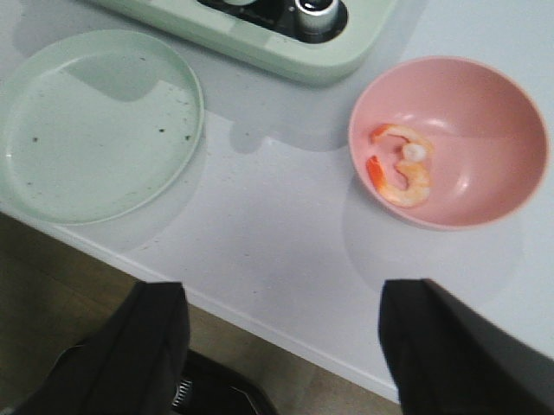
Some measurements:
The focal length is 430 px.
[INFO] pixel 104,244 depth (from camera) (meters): 0.344
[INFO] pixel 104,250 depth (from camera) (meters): 0.342
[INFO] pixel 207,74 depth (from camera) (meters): 0.394
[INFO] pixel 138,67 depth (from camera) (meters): 0.397
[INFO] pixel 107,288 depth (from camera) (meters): 1.093
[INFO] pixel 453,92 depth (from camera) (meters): 0.336
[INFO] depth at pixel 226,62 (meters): 0.397
